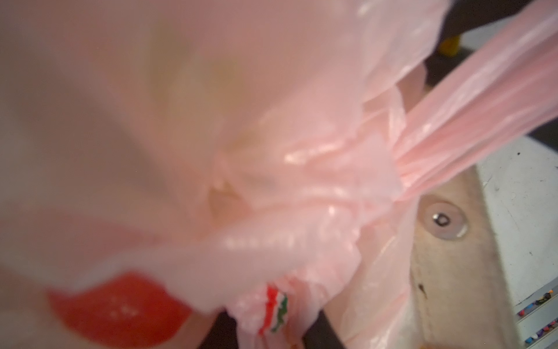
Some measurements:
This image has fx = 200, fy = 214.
### What's the depth of pixel (266, 311) in this frame, in inches?
Approximately 2.6 inches.

### Given 1.3 inches, is pixel (406, 21) nearer the camera than that? (yes/no)
No.

### Give me the range from the camera to pixel (425, 130). Report lengths in inches.
Approximately 2.6 inches.

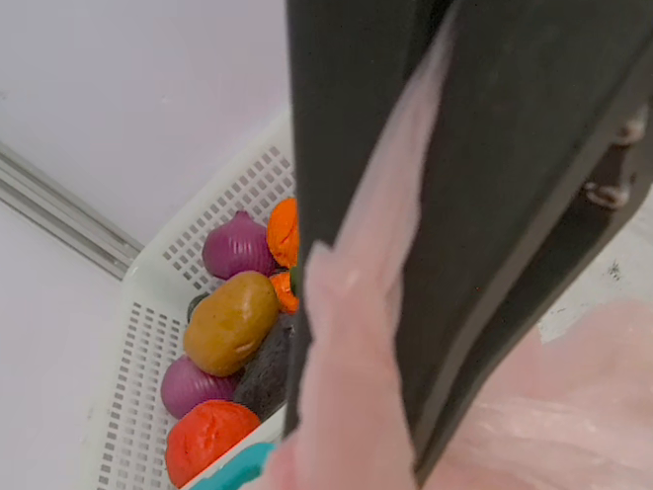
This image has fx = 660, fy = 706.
### What's the depth of pixel (168, 366) in this frame, in inches?
Approximately 25.2 inches.

### Given 13 inches, is pixel (82, 69) nearer the camera than that? (yes/no)
No.

### Give me the range from the camera to pixel (473, 204). Report lengths in inches.
Approximately 2.9 inches.

